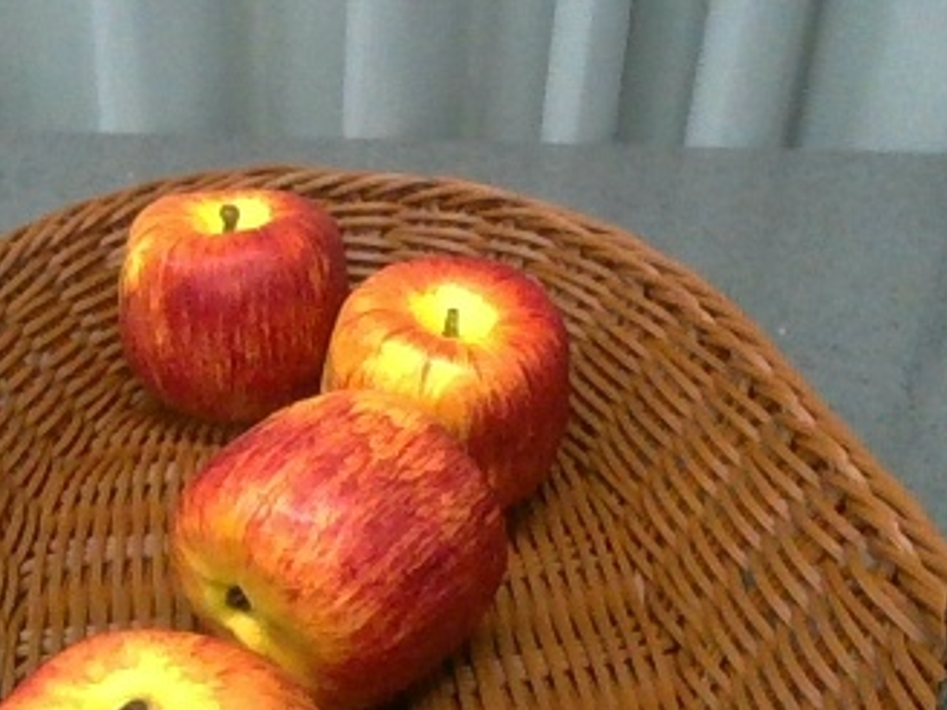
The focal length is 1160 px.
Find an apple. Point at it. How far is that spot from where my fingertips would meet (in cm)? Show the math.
Where the fingertips would meet: pixel (441, 580), depth ≈ 10.2 cm
Apple: pixel (336, 538), depth ≈ 23.2 cm
Forward = object depth − fingertip depth = 23.2 − 10.2 = 13.0 cm
Right of the fingertips ≈ -1.0 cm
Down from the fingertips ≈ 1.9 cm
Total distance = √(forward² + right² + down²) = √(13.0² + (-1.0)² + 1.9²) = 13.2 cm
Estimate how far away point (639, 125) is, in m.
0.657
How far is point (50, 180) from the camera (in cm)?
57.2
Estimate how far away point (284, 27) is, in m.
0.638
